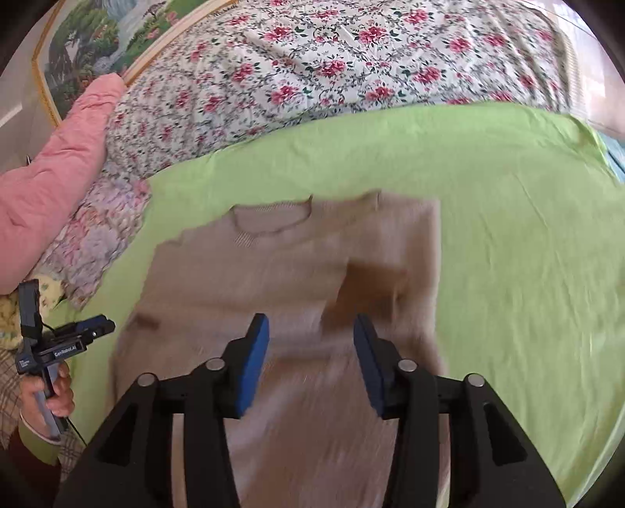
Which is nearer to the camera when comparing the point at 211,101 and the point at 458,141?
the point at 458,141

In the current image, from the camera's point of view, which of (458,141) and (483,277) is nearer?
(483,277)

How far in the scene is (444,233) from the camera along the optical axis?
8.62 inches

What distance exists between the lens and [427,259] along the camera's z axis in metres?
0.176

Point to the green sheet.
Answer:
[527, 234]

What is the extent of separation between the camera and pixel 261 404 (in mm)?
171

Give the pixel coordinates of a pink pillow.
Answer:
(58, 167)

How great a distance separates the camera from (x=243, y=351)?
85 mm

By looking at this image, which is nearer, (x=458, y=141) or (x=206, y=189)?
(x=458, y=141)

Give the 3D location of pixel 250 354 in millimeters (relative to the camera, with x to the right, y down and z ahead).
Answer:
(-22, 37, 84)

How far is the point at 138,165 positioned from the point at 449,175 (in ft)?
2.582

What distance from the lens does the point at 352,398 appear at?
142 mm

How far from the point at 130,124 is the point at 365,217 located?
682 mm

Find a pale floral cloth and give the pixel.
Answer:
[97, 242]

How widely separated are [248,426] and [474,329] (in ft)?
0.651

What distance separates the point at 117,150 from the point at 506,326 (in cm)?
92.9

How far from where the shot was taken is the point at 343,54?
0.324 m

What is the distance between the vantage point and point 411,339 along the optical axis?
0.478 feet

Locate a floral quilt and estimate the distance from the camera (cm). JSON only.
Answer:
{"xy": [351, 58], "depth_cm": 32.6}

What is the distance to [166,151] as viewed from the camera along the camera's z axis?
1.744 feet

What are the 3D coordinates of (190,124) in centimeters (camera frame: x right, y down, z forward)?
(-28.3, -31.0, 46.3)
